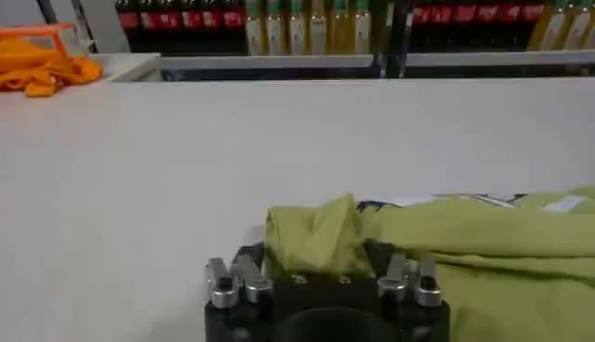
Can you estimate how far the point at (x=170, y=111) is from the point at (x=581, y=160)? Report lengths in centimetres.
They're about 53.4 centimetres apart.
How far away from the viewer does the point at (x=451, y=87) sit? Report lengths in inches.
21.5 inches.
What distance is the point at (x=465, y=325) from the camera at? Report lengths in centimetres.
Approximately 18.1 centimetres.
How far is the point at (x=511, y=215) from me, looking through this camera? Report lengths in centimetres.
Maybe 24.6 centimetres.
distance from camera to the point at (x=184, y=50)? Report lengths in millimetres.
It's 1063 millimetres away.
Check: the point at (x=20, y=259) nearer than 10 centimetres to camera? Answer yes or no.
No
